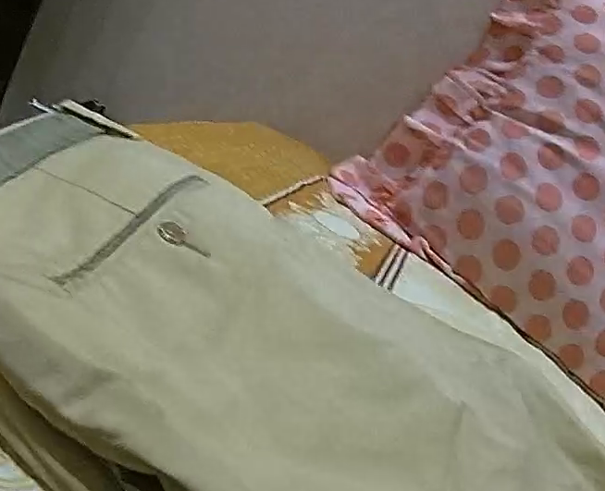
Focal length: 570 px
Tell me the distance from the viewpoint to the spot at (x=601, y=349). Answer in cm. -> 49.4 cm
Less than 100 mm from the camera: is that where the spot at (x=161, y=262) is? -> no
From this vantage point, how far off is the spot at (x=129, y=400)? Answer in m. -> 0.130 m
